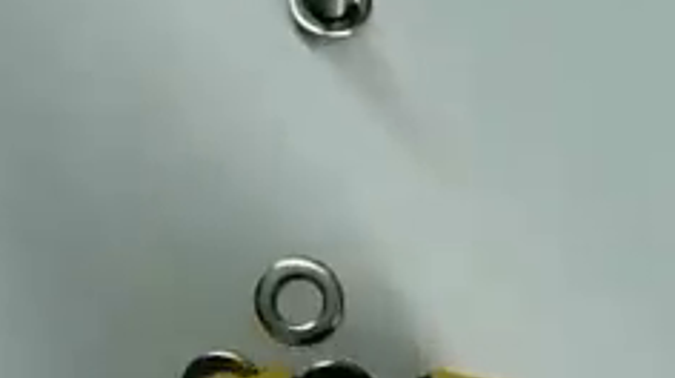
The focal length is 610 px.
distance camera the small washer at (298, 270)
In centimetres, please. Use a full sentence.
The depth of the small washer at (298, 270) is 13.1 cm.
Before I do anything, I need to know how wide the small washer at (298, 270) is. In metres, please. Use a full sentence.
To grasp the small washer at (298, 270), the gripper must open about 0.019 m.
